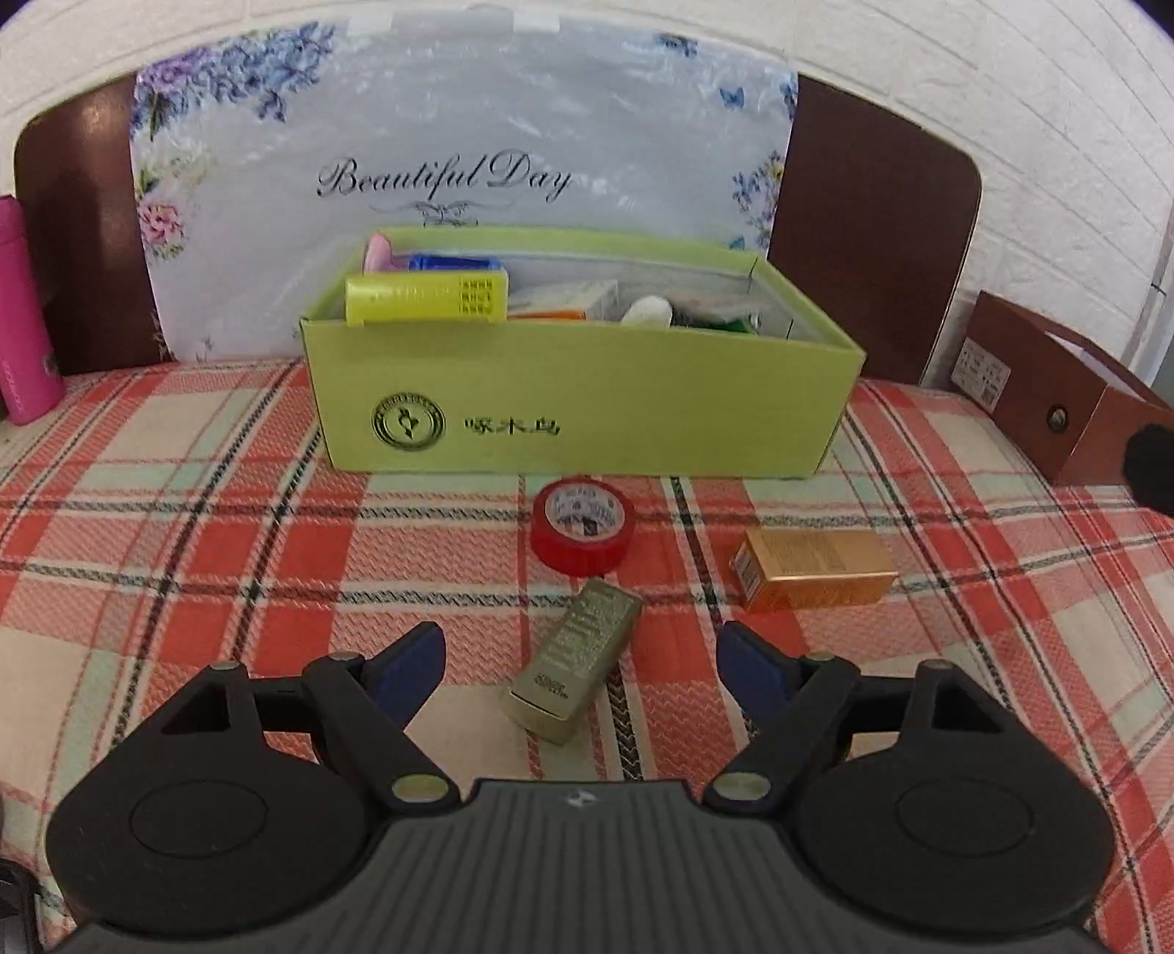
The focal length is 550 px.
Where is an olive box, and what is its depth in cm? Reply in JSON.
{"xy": [574, 672], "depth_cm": 17.9}
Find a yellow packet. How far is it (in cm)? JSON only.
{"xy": [426, 296], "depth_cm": 19.9}
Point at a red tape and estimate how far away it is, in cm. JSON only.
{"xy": [584, 525], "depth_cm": 23.9}
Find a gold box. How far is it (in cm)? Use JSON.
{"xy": [815, 569], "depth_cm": 22.9}
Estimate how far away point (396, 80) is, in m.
0.259
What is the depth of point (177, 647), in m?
0.179
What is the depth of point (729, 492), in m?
0.295
